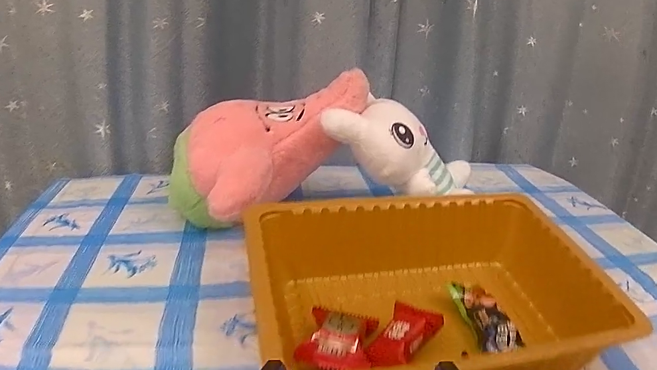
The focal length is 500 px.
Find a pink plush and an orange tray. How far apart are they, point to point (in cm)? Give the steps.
Pink plush: pixel (248, 153), depth ≈ 47.0 cm
Orange tray: pixel (336, 254), depth ≈ 43.1 cm
Difference across the image ≈ 13.3 cm
Depth difference = 47.0 - 43.1 = 3.9 cm
Distance = √(difference across the image² + depth difference²) = √(13.3² + 3.9²) = 13.9 cm
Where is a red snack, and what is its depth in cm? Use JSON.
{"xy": [414, 327], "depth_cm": 34.6}
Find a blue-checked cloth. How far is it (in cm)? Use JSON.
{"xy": [97, 296], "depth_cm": 39.3}
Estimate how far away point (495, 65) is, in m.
0.781
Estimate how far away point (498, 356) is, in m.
0.279
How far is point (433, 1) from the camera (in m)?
0.678
